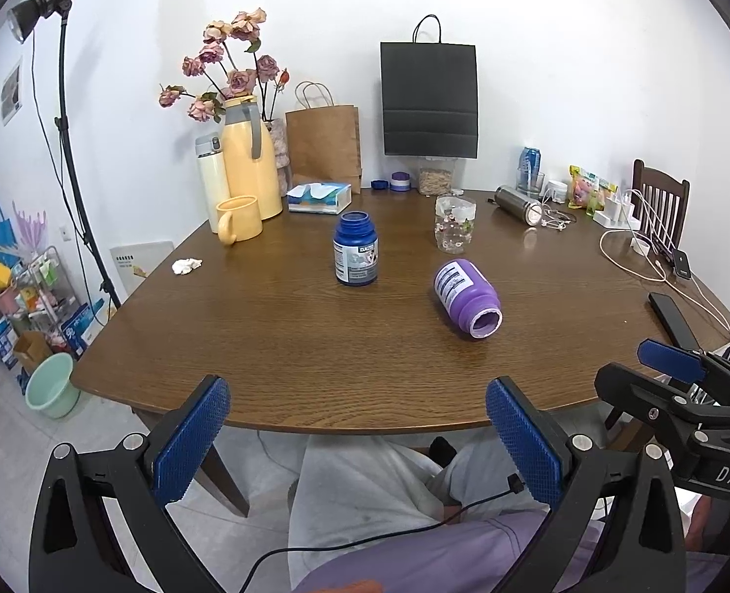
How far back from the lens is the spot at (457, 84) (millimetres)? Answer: Around 589 millimetres.
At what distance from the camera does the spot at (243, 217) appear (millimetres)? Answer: It's about 556 millimetres away.
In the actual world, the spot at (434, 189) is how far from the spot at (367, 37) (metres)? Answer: I'd say 0.489 metres.
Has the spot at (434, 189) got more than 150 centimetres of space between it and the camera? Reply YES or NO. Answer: NO.
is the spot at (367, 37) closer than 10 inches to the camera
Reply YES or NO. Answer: NO.
